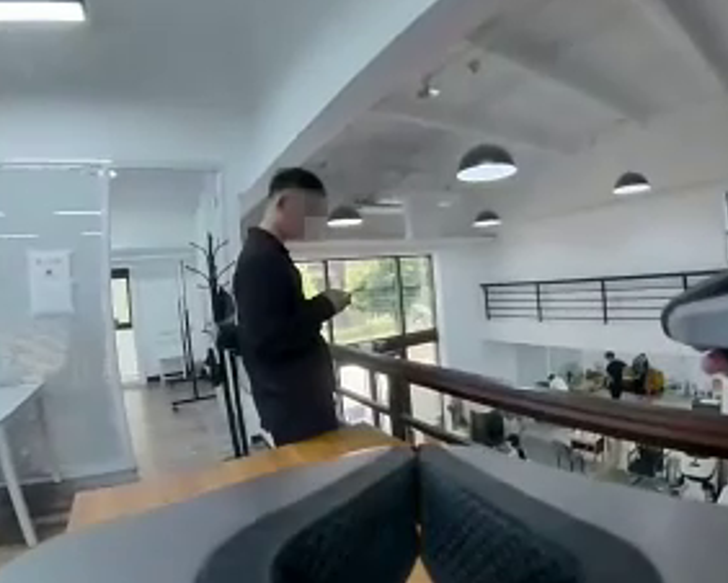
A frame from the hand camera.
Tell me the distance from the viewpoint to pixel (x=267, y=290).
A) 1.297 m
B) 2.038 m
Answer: A
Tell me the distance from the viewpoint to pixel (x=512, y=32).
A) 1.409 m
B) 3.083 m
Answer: B
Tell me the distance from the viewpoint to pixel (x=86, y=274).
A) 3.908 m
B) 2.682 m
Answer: B
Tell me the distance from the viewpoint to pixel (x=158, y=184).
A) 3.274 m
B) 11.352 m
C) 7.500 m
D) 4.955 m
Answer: A
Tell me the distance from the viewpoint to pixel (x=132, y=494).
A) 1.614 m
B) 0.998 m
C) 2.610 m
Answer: B
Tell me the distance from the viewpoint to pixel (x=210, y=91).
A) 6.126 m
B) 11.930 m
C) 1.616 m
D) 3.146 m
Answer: D
